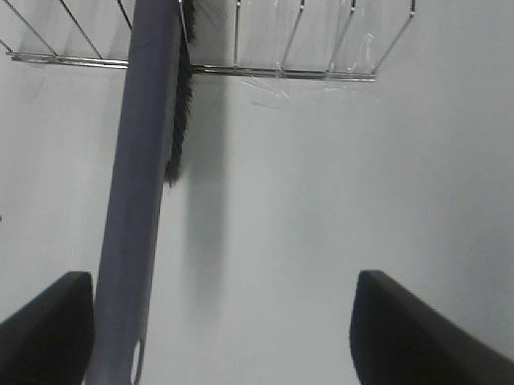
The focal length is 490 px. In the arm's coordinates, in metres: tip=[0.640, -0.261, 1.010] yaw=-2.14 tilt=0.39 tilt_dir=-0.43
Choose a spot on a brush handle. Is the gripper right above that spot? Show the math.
Brush handle: pixel (138, 206)
Spot straight below the gripper: (233, 222)
Error right in the picture ≈ -0.051 m
Error up in the picture ≈ 0.018 m
Picture right, in the arm's axes = (cos(yaw), sin(yaw)) = (cos(-2.14), sin(-2.14)) = (-0.539, -0.842)
Picture up, in the arm's axes = (-sin(yaw), cos(yaw)) = (0.842, -0.539)
Move = error right × picture right + error up × picture up = -0.051 × (-0.539, -0.842) + 0.018 × (0.842, -0.539) = (0.043, 0.033) m
Target = tip + move = (0.640, -0.261) + (0.043, 0.033) = (0.683, -0.228) m
Distance to move = √(0.043² + 0.033²) = 0.054 m
Lined up (within 0.02 m)? 0.054 ≥ 0.02, so no
